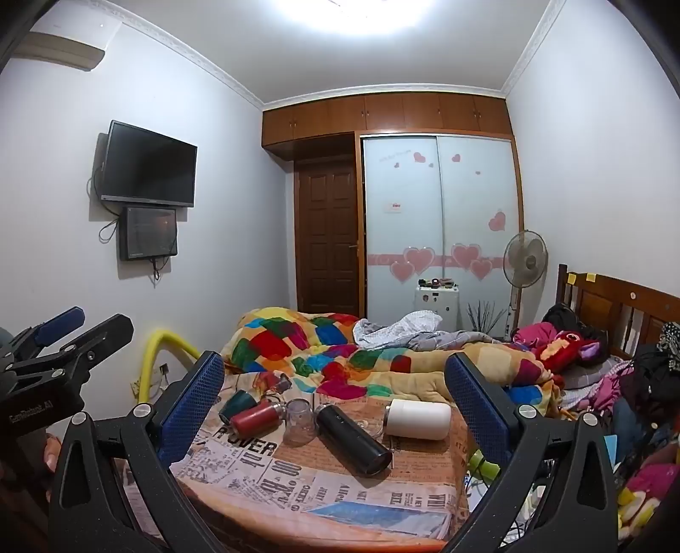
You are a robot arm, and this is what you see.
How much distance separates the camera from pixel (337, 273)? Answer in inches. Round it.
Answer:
It's 122 in away.
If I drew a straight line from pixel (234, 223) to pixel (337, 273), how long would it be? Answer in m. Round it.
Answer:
It comes to 1.38 m.
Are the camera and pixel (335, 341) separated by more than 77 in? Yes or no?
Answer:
No
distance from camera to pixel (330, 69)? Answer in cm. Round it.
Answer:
Looks like 173 cm.
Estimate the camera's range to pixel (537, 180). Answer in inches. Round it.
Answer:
Roughly 60 in.
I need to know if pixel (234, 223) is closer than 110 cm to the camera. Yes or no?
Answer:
No
